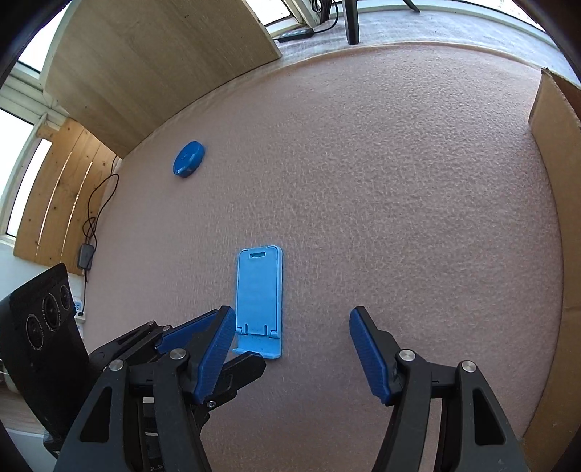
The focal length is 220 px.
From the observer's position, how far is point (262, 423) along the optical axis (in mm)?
130

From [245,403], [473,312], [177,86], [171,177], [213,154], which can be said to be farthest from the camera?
[177,86]

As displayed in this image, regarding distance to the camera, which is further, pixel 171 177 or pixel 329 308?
pixel 171 177

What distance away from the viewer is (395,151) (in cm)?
13.5

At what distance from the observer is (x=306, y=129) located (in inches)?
6.91

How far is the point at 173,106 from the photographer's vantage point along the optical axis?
13.10 inches

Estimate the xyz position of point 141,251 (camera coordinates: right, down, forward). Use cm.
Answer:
(-20.9, -0.1, 26.2)

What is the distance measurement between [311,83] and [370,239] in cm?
18.8

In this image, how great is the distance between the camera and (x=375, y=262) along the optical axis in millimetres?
126

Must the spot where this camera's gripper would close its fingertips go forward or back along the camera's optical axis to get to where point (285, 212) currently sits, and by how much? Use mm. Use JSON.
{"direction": "forward", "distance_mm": 35}

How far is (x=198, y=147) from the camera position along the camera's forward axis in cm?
23.3

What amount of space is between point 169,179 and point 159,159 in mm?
95

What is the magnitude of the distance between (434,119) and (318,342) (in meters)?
0.184

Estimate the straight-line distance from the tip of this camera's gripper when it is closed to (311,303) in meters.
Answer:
0.015

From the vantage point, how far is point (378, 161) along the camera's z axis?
0.456 feet

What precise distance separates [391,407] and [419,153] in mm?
165

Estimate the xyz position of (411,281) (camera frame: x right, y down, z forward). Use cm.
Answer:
(6.9, 1.7, 11.4)

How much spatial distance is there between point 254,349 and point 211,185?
165 millimetres

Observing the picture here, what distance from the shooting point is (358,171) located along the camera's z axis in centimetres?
14.5

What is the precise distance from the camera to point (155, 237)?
9.80 inches

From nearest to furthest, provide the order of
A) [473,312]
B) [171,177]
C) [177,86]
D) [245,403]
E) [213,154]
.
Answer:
[473,312], [245,403], [213,154], [171,177], [177,86]

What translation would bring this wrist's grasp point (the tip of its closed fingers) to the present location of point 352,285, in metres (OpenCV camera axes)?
(0.035, -0.016, 0.000)

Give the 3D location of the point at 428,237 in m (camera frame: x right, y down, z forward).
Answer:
(0.081, -0.008, 0.114)

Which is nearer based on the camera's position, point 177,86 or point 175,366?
point 175,366

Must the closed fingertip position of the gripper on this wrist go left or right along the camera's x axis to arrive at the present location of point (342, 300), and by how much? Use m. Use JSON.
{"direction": "right", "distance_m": 0.030}

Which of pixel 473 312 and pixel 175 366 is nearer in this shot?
pixel 175 366

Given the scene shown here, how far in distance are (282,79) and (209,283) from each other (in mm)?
251
